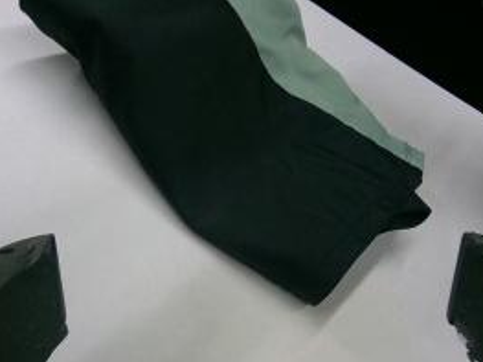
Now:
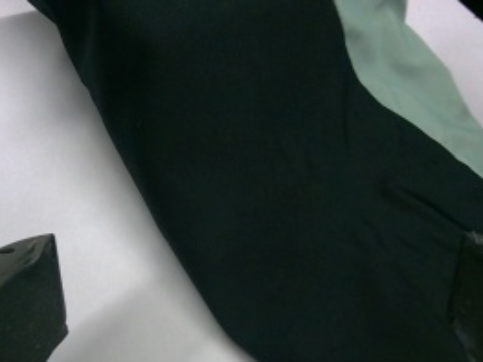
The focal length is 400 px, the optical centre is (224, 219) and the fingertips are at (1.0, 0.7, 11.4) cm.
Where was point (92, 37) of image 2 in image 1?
[98, 55]
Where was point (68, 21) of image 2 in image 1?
[83, 48]
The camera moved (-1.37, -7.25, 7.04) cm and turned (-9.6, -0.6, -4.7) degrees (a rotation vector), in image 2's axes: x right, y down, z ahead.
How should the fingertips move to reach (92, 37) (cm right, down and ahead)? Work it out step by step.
In image 1: (98, 55)
Lens distortion: small
Corrected for the turn = (98, 55) rotated by (9.6, 0.6, 4.7) degrees = (109, -40)
Disparity in y = -40 − 37 = -77 px
Pixels from centre = -40 − 219 = -259 px
Depth = (focal length × move down − pixels from centre × move ahead) ÷ disparity = (400 × (-7.25) − (-259) × 7.04) ÷ (-77) = (-2900 − (-1823.36)) ÷ (-77) = -1076.64 ÷ (-77) = 14.0 cm
Right of the camera = (x − centre x) × depth ÷ focal length = (92 − 224) × 14.0 ÷ 400 = -4.6 cm
Down from the camera = (y − centre y) × depth ÷ focal length = (37 − 219) × 14.0 ÷ 400 = -6.4 cm
Offset = (right, down, depth) − fingertips = (-4.6, -6.4, 14.0) − (1.0, 0.7, 11.4) = (-5.6, -7.1, 2.6) cm
If I closed now, would that point be between the fingertips? no
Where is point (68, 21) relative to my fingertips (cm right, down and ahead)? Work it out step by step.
In image 1: (83, 48)
Lens distortion: small
Corrected for the turn = (83, 48) rotated by (9.6, 0.6, 4.7) degrees = (93, -50)
Disparity in y = -50 − 21 = -71 px
Pixels from centre = -50 − 219 = -269 px
Depth = (focal length × move down − pixels from centre × move ahead) ÷ disparity = (400 × (-7.25) − (-269) × 7.04) ÷ (-71) = (-2900 − (-1893.76)) ÷ (-71) = -1006.24 ÷ (-71) = 14.2 cm
Right of the camera = (x − centre x) × depth ÷ focal length = (68 − 224) × 14.2 ÷ 400 = -5.5 cm
Down from the camera = (y − centre y) × depth ÷ focal length = (21 − 219) × 14.2 ÷ 400 = -7.0 cm
Offset = (right, down, depth) − fingertips = (-5.5, -7.0, 14.2) − (1.0, 0.7, 11.4) = (-6.5, -7.7, 2.8) cm
If I closed now, would that point be between the fingertips? no
